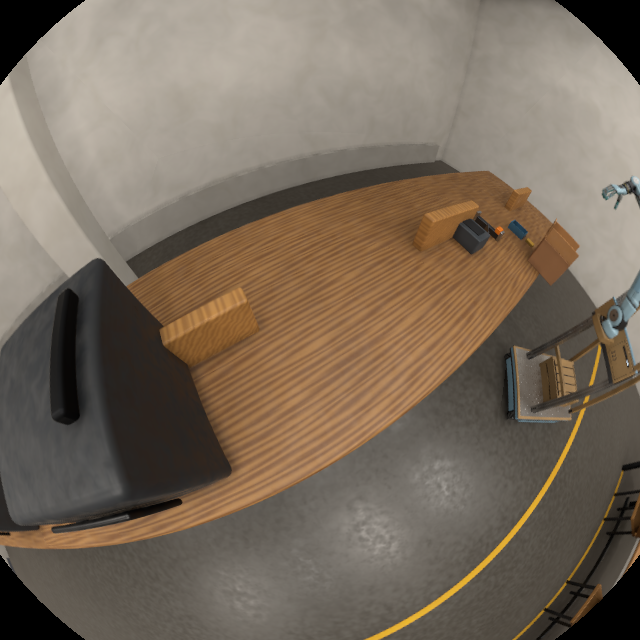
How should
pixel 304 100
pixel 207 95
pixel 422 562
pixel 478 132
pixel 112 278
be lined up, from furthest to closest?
pixel 478 132
pixel 304 100
pixel 207 95
pixel 422 562
pixel 112 278

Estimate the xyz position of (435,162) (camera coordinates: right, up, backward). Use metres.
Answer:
(2.069, 2.821, -3.288)

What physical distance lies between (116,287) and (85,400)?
28.5cm

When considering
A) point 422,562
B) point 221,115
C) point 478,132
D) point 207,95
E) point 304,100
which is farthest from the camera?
point 478,132

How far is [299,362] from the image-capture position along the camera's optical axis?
725 millimetres

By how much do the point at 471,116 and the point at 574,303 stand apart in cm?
324.9

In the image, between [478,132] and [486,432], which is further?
[478,132]

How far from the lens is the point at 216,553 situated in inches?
33.26

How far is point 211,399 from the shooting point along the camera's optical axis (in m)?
0.655

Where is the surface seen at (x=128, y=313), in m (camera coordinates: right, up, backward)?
(-0.421, 0.014, -0.408)

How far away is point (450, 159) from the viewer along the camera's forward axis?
3.213 meters

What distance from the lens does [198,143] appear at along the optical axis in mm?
1578

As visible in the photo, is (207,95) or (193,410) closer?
(193,410)

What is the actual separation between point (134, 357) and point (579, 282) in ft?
15.439

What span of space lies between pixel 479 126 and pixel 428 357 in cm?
422.2

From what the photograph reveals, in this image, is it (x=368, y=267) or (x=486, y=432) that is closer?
(x=368, y=267)

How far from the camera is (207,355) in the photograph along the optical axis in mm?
708

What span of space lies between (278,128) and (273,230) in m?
1.772

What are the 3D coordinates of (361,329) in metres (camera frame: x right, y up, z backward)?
(0.138, -0.032, -0.786)

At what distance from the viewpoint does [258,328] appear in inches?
30.00

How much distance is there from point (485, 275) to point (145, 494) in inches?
52.81

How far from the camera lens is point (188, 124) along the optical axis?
137.0 centimetres

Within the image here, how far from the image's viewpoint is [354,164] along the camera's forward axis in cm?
267.1
